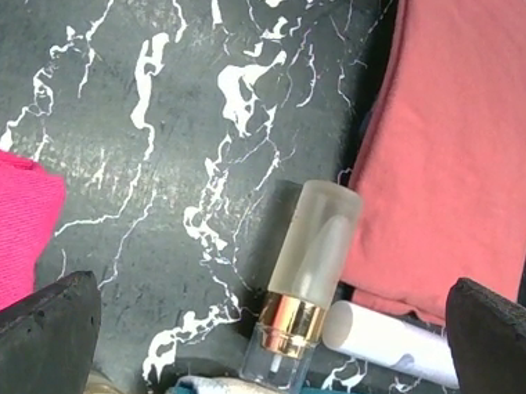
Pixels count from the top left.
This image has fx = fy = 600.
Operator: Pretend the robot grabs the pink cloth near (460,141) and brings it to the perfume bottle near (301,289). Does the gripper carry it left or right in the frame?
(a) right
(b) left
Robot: b
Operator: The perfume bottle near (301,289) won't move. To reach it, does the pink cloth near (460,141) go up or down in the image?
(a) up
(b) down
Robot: b
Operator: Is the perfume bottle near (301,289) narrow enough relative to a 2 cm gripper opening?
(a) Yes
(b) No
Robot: b
